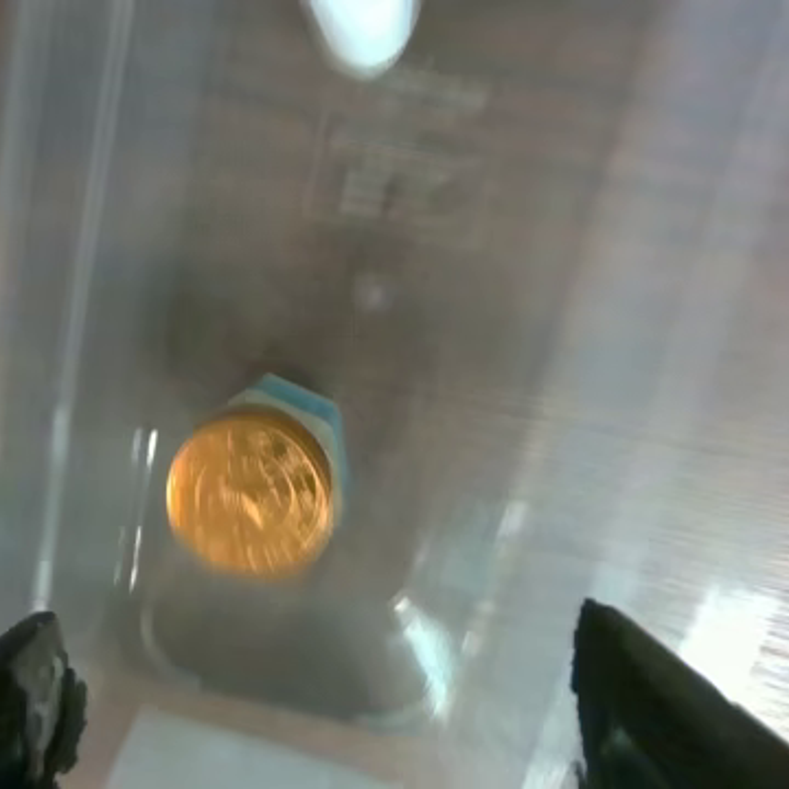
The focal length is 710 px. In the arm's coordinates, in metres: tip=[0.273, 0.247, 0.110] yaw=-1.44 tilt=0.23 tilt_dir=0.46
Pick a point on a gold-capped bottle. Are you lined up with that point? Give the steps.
Gold-capped bottle: pixel (248, 494)
Spot straight below the gripper: (315, 476)
Gap right in the picture ≈ -0.016 m
Gap up in the picture ≈ -0.004 m
Picture right, in the arm's axes = (cos(yaw), sin(yaw)) = (cos(-1.44), sin(-1.44)) = (0.130, -0.991)
Picture up, in the arm's axes = (-sin(yaw), cos(yaw)) = (0.991, 0.130)
Move = gap right × picture right + gap up × picture up = -0.016 × (0.130, -0.991) + (-0.004) × (0.991, 0.130) = (-0.006, 0.015) m
New position = tip + move = (0.273, 0.247) + (-0.006, 0.015) = (0.267, 0.262) m
Length of the move = √((-0.006)² + 0.015²) = 0.016 m
Lined up (within 0.02 m)? 0.016 < 0.02, so yes
